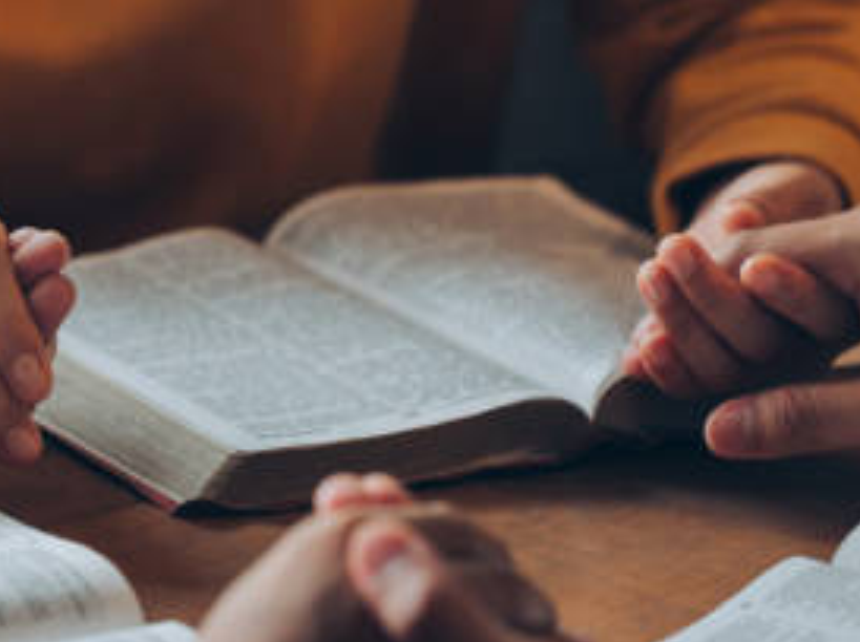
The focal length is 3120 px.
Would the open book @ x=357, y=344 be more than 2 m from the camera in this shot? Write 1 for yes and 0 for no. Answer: 0
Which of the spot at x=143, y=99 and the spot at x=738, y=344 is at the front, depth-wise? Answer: the spot at x=738, y=344
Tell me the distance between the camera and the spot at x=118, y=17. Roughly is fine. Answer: 1.3 m
